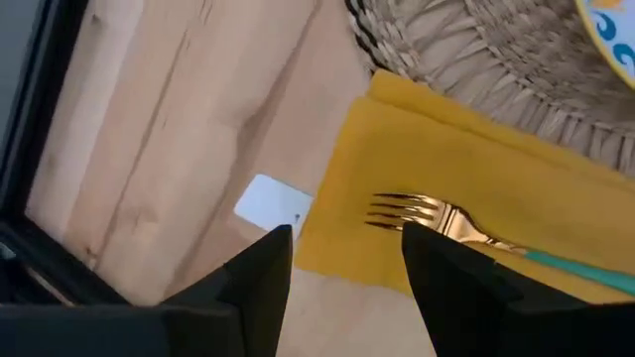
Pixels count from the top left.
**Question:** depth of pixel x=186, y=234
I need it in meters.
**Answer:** Roughly 0.265 m.

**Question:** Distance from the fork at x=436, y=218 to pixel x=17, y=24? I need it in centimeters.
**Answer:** Roughly 36.1 cm.

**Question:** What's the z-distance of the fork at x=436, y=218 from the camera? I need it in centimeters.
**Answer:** Roughly 19.2 cm.

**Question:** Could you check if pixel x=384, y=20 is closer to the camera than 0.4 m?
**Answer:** Yep.

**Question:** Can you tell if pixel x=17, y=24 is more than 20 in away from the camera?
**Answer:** Nope.

